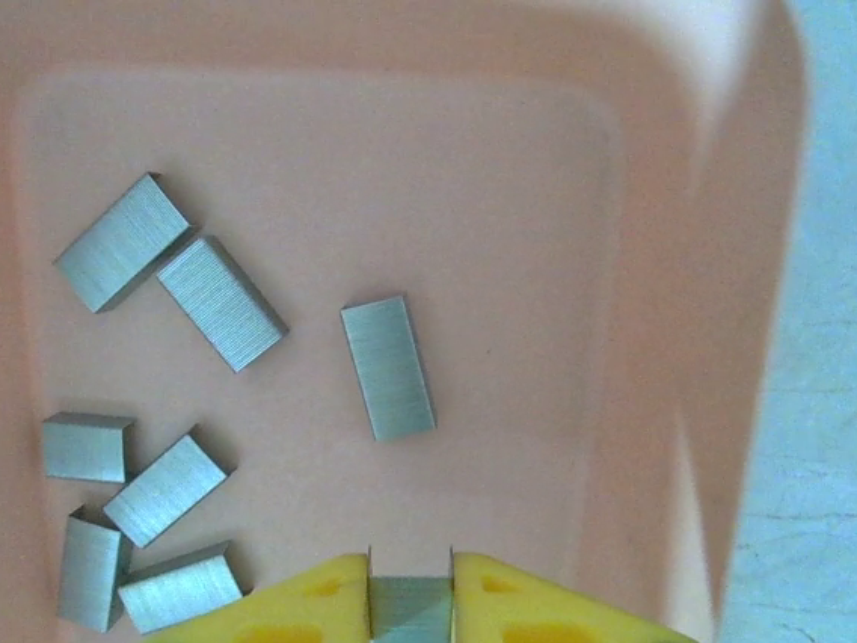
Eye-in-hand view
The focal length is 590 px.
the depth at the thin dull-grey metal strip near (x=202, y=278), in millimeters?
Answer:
roughly 112 mm
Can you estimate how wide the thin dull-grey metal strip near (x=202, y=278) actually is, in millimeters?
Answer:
roughly 13 mm
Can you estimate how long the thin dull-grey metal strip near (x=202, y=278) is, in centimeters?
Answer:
roughly 2.4 cm
